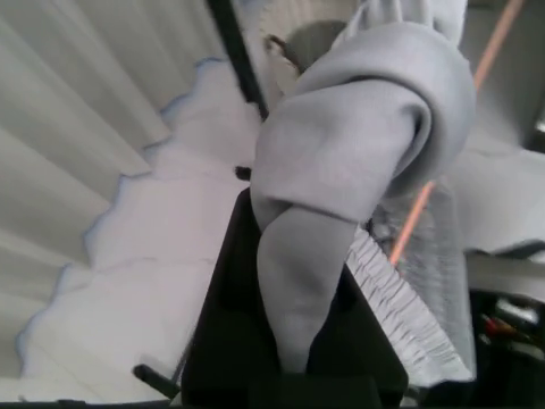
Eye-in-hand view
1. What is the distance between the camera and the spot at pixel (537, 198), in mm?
Seen from the camera, the spot at pixel (537, 198) lies at a depth of 1091 millimeters.
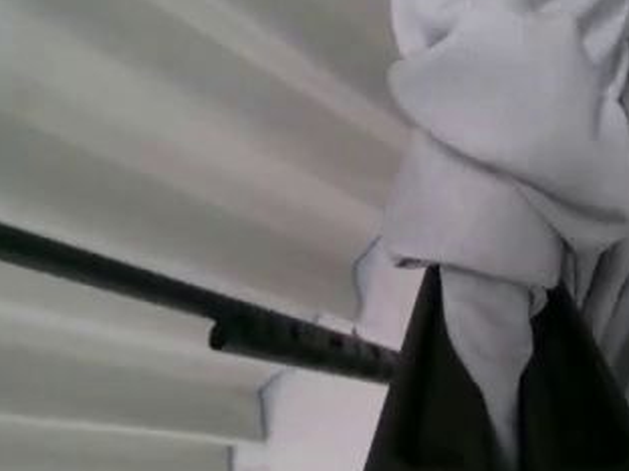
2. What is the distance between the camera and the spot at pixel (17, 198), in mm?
Seen from the camera, the spot at pixel (17, 198) lies at a depth of 1075 millimeters.
